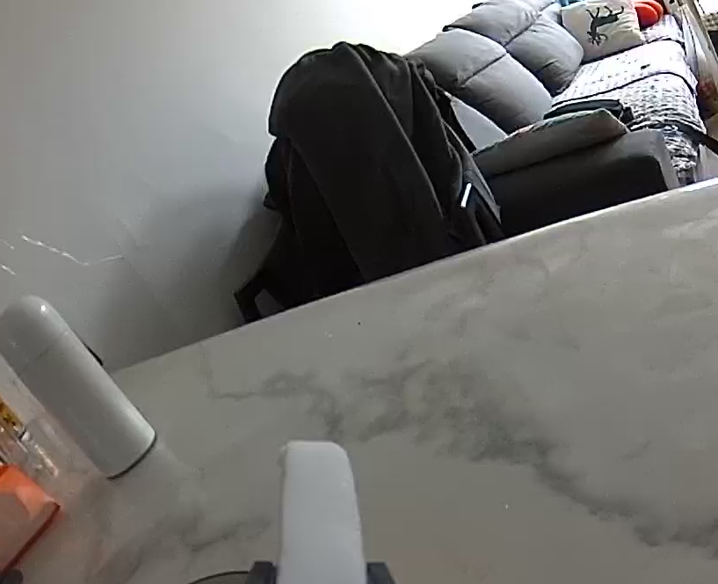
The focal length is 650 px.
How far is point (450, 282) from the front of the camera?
0.53m

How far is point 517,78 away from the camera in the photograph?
2.19 meters

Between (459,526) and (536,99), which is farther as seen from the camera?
(536,99)

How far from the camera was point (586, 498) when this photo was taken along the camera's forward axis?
0.26 meters

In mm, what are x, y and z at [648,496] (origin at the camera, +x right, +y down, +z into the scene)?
(121, 79, 242)

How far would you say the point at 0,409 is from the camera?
0.85 m

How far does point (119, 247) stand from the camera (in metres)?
1.17

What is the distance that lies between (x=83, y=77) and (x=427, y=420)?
112.0 centimetres

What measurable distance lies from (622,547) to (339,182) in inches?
37.43

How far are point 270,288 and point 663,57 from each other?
1896 millimetres

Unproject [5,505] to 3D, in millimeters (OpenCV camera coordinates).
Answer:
(-331, 187, 525)

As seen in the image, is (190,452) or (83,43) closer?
(190,452)

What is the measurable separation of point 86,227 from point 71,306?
0.508 ft

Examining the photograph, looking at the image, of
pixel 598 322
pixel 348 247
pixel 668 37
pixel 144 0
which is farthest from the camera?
pixel 668 37

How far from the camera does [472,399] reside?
37.1 cm

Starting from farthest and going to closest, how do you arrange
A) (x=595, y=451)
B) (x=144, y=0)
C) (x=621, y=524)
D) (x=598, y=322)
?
(x=144, y=0) > (x=598, y=322) > (x=595, y=451) > (x=621, y=524)

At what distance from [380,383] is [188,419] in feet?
0.74

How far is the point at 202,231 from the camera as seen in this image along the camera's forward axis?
133.8 cm

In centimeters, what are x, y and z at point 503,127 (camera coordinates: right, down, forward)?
(46.1, -54.2, 204.2)

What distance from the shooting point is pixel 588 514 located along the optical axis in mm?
252

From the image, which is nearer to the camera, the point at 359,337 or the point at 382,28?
the point at 359,337

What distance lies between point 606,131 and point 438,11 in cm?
166.2

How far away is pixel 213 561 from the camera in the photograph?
36.4 centimetres
